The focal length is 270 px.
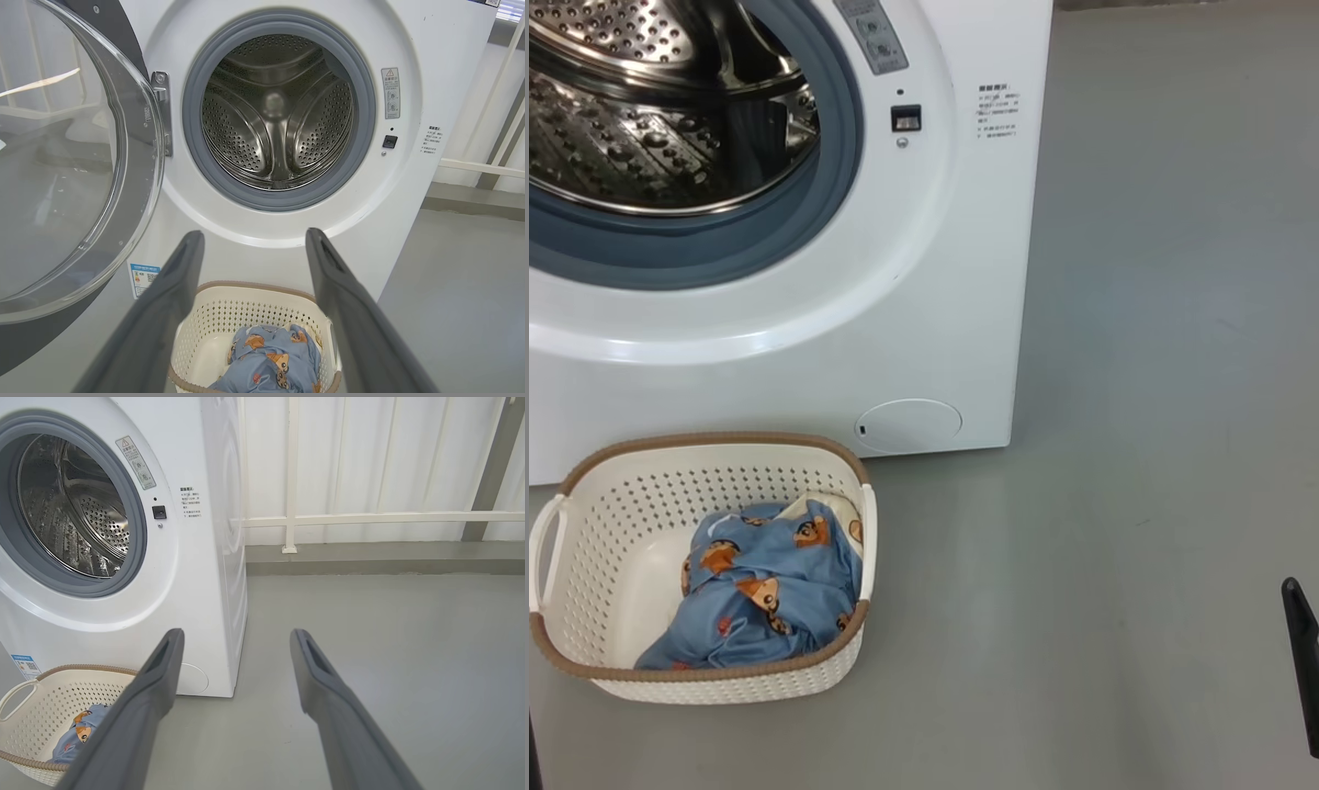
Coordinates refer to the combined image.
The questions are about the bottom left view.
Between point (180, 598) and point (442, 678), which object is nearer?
point (180, 598)

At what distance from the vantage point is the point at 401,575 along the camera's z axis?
1.222m

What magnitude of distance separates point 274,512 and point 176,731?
3.239 feet

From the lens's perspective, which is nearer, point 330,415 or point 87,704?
point 87,704

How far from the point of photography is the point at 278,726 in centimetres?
58.3

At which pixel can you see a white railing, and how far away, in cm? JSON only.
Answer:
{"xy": [398, 518], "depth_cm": 121.0}

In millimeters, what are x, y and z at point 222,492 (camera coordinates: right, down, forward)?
(-73, -183, 488)

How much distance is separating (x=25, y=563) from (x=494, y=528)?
1.706m

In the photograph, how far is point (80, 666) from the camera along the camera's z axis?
0.558 metres

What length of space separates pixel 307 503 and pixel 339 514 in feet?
0.486

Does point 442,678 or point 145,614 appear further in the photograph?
point 442,678

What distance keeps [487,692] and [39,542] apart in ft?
3.436

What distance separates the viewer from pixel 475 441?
1.089 m

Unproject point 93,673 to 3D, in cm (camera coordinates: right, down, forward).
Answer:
(-38.1, 18.3, 56.9)

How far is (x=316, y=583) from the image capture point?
118.4cm

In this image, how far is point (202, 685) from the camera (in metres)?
0.607

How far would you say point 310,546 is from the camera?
136.0cm

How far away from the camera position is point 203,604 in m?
0.495
